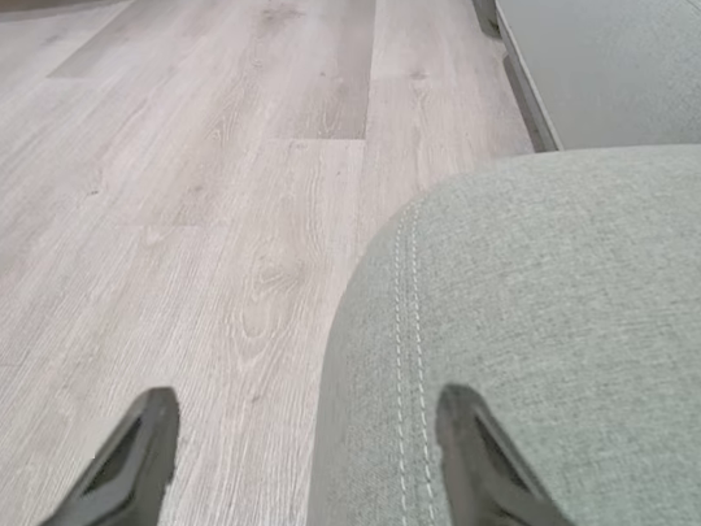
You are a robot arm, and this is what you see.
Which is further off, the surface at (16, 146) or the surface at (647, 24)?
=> the surface at (16, 146)
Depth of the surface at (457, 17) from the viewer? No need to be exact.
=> roughly 1.76 m
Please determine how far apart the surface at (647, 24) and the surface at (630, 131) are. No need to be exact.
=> roughly 0.12 m
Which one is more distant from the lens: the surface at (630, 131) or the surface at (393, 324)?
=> the surface at (630, 131)
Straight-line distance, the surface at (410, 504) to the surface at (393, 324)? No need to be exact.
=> roughly 0.08 m
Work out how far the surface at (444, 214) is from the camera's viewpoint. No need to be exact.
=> roughly 0.30 m
